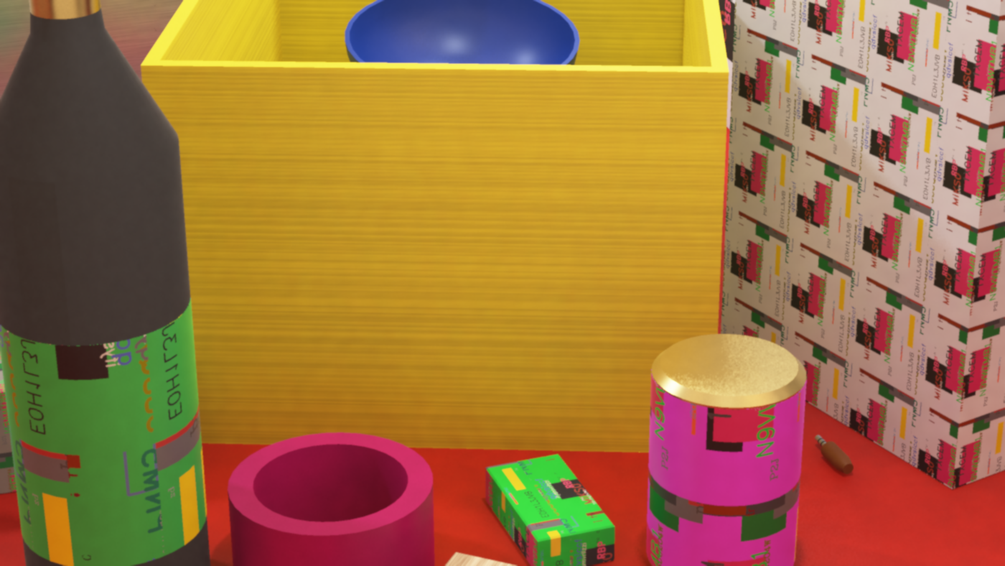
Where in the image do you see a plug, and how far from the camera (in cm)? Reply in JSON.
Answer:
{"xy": [835, 455], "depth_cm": 111.0}

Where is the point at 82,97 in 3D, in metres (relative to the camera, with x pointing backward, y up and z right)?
(-0.876, 0.079, -0.179)

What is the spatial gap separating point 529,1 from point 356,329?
0.34 metres

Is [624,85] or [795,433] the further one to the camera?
[624,85]

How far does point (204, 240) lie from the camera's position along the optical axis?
1.09m

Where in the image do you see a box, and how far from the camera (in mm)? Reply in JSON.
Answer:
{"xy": [549, 513], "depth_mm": 1032}

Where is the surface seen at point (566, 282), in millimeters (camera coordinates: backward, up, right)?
(-1091, 0, 34)

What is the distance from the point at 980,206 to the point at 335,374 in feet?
1.16

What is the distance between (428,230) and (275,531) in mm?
197

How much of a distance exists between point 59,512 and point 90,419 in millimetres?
53

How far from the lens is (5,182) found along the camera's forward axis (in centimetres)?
88.1

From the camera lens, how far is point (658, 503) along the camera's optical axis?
39.28 inches

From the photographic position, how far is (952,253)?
3.443ft

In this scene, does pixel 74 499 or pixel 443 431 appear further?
pixel 443 431

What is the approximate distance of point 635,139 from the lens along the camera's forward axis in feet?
3.46

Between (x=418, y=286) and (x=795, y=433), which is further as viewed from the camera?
(x=418, y=286)

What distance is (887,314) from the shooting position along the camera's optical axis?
1.10 meters

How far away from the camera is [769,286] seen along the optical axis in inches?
46.79

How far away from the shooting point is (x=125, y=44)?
163.6cm
